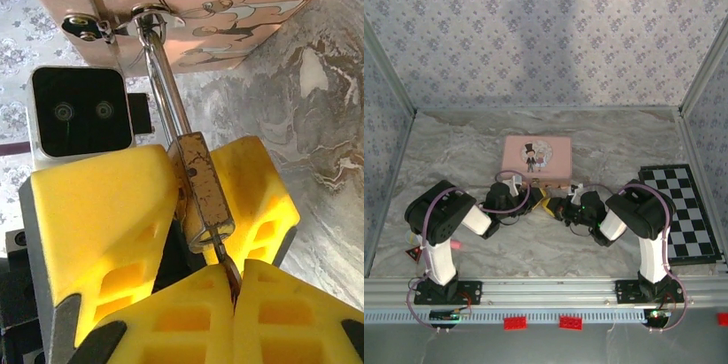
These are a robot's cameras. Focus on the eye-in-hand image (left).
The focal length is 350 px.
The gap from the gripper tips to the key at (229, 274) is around 1.1 centimetres.
